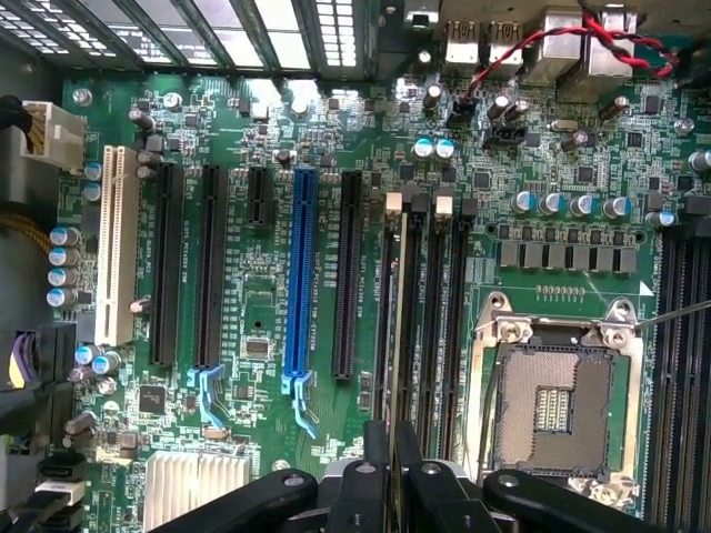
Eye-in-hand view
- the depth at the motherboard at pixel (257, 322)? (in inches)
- 7.8 inches
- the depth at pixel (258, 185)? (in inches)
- 7.5 inches
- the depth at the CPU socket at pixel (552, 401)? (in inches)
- 7.7 inches
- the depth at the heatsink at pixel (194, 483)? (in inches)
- 7.7 inches
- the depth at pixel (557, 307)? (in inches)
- 7.7 inches
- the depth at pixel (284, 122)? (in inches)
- 7.8 inches
